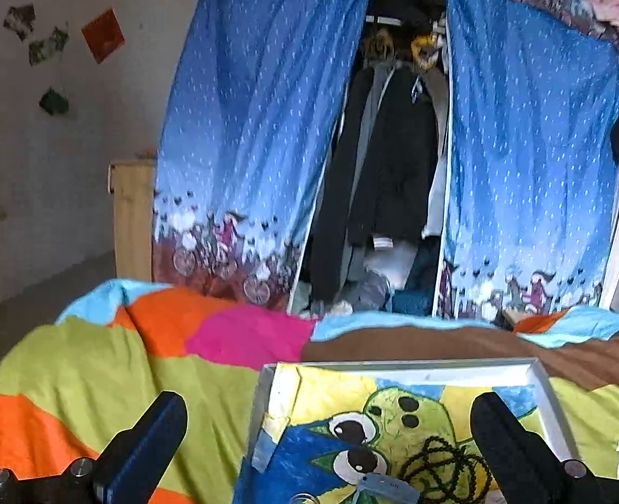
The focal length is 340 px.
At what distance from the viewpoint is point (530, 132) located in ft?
2.854

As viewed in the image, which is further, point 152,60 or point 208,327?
point 152,60

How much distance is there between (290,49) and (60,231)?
1746mm

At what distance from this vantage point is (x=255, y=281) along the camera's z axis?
1.111 m

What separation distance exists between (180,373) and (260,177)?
763mm

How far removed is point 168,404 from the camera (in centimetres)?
9.2

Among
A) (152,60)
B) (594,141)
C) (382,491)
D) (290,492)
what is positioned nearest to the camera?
(382,491)

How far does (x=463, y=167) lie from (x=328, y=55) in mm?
533

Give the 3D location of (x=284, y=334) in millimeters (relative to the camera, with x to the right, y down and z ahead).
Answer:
(-43, 140, 562)

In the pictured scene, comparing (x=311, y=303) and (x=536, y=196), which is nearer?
(x=536, y=196)

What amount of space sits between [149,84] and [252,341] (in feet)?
8.123

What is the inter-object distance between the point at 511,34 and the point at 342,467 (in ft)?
4.101

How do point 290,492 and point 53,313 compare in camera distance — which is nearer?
point 290,492

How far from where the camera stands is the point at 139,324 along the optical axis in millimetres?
514

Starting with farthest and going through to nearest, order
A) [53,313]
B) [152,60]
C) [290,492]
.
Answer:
[152,60]
[53,313]
[290,492]

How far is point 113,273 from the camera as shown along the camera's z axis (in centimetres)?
197.8

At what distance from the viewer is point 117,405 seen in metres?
0.331

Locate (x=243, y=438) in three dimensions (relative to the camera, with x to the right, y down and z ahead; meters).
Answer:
(-0.076, 0.205, 0.329)

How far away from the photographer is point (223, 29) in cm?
98.2

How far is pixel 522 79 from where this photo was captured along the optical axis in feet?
2.740

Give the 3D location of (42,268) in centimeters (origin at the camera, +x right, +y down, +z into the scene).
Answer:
(-164.9, 3.1, 159.5)

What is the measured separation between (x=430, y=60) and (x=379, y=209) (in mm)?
571

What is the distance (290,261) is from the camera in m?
1.095
